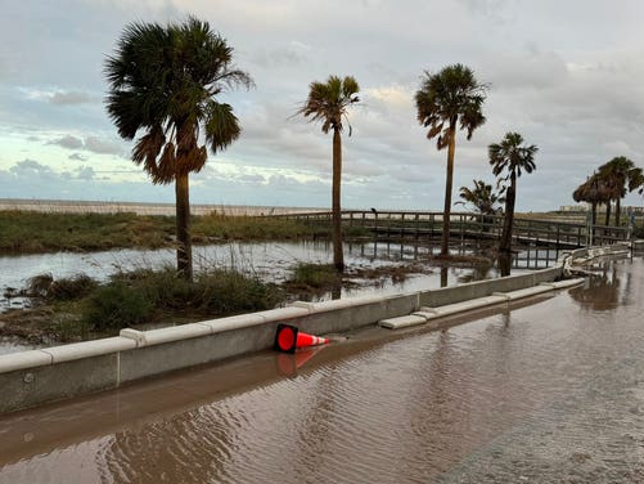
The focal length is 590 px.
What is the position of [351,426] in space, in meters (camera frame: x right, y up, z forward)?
(0.26, -1.61, 5.20)

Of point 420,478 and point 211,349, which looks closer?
point 420,478

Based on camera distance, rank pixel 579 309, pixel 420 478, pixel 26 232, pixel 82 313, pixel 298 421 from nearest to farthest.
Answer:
pixel 420 478, pixel 298 421, pixel 82 313, pixel 579 309, pixel 26 232

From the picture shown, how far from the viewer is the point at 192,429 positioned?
5045 mm

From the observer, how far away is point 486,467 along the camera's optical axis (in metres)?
4.33

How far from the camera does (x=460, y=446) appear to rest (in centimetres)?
478

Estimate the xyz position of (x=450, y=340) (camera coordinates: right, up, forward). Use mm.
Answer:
(1943, -1485, 8966)

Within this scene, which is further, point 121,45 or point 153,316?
point 121,45

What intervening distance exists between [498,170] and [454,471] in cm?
2986

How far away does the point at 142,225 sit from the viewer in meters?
31.0

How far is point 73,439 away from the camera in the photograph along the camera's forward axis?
4.73m

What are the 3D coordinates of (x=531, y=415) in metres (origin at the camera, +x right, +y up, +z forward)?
(1.96, -1.62, 5.54)

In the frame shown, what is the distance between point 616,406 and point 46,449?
5.15 metres

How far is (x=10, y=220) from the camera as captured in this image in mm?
34225

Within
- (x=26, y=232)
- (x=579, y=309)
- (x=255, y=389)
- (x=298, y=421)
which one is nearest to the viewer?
(x=298, y=421)

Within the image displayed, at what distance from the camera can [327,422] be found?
5285 mm

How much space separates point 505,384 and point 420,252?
23532 mm

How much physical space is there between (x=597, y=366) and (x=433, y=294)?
399cm

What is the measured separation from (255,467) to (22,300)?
9.56 metres

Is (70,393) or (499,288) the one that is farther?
(499,288)

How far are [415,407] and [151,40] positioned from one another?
32.6ft

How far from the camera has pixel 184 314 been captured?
10.4 meters

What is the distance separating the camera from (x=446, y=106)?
90.9ft
